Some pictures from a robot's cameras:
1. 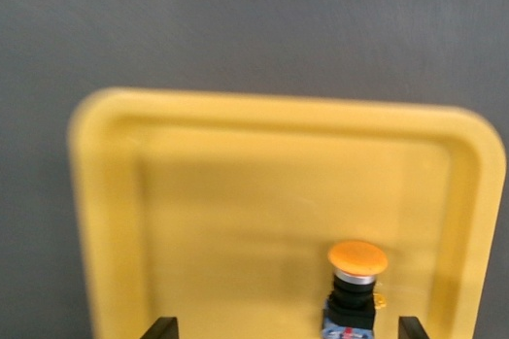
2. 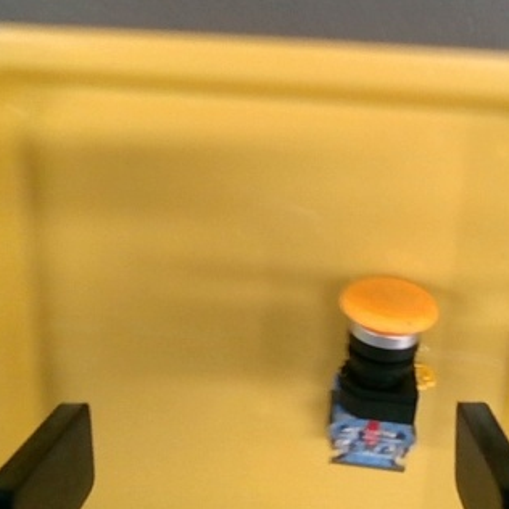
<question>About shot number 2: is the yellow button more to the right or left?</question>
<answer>right</answer>
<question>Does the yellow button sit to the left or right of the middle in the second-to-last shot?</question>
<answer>right</answer>
